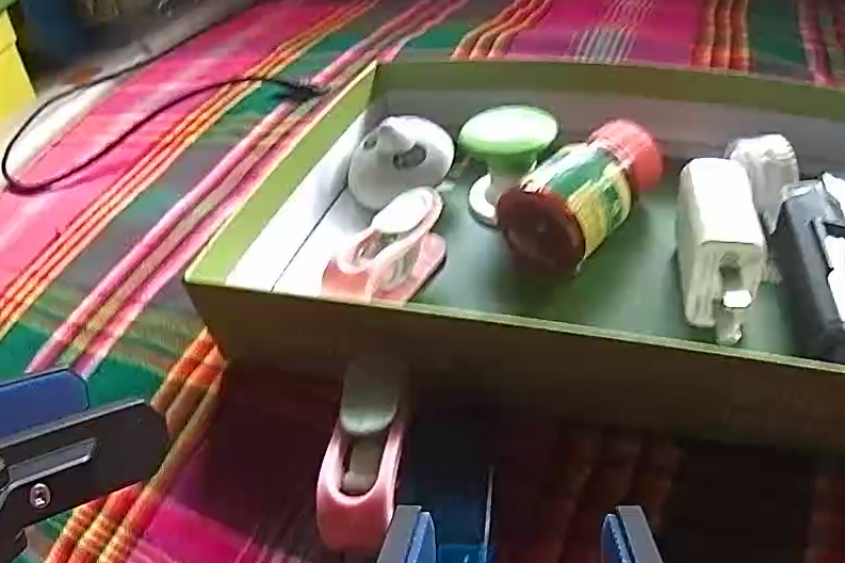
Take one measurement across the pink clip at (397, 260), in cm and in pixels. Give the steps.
Real span: about 2.5 cm
Edges: (366, 229), (422, 285)
Apparent span = sqrt((422 - 366)^2 + (285 - 229)^2) = 79 px
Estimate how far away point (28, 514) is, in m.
0.098
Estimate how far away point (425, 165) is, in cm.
22.7
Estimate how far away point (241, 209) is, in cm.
19.0
